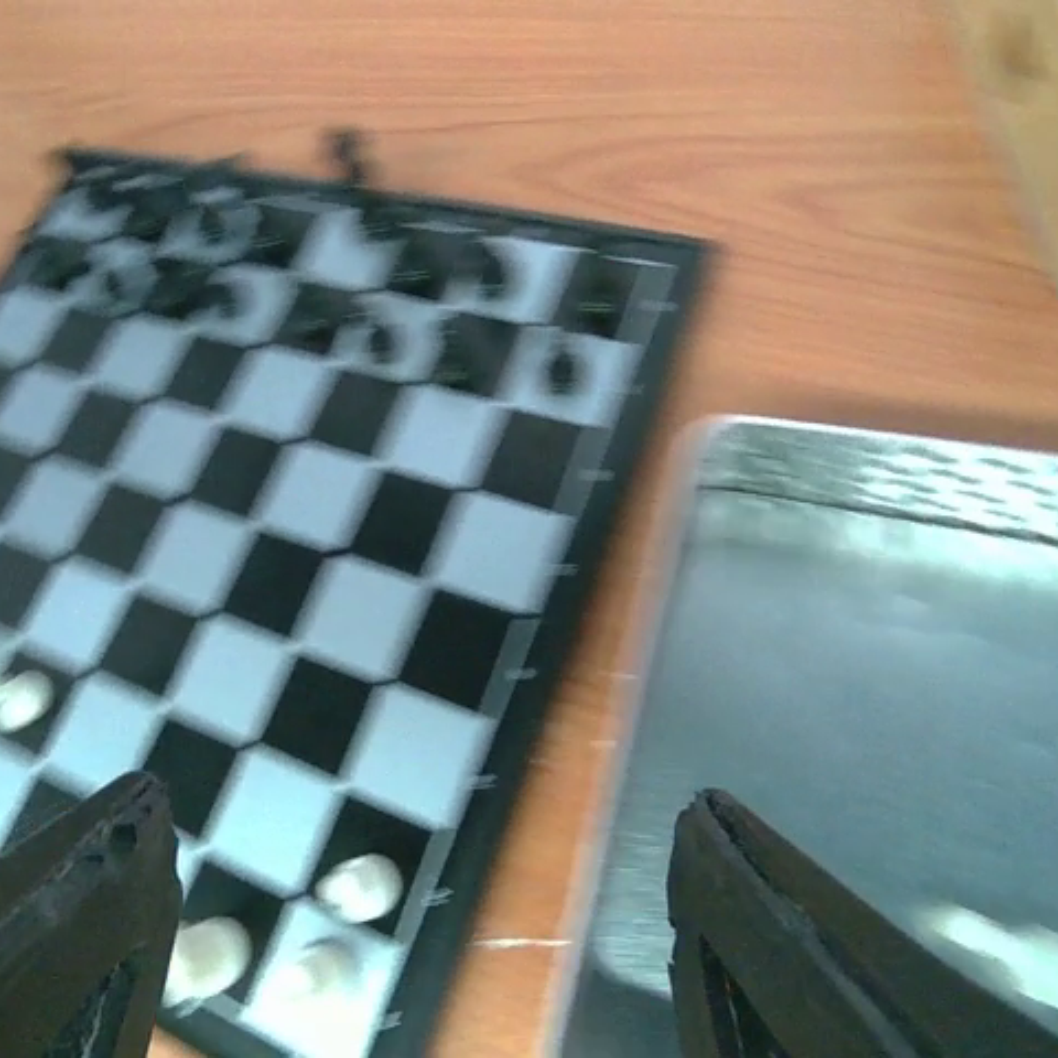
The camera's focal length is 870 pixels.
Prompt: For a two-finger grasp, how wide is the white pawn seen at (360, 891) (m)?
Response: 0.020

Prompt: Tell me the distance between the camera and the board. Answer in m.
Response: 0.292

